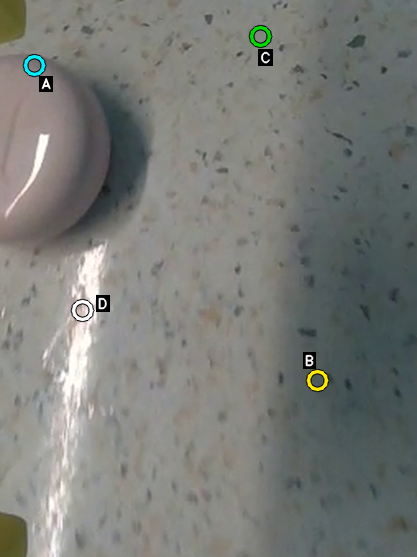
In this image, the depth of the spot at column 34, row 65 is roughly 16 cm.
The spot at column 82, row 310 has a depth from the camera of 17 cm.
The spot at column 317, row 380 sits 15 cm from the camera.
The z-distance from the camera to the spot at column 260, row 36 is 16 cm.
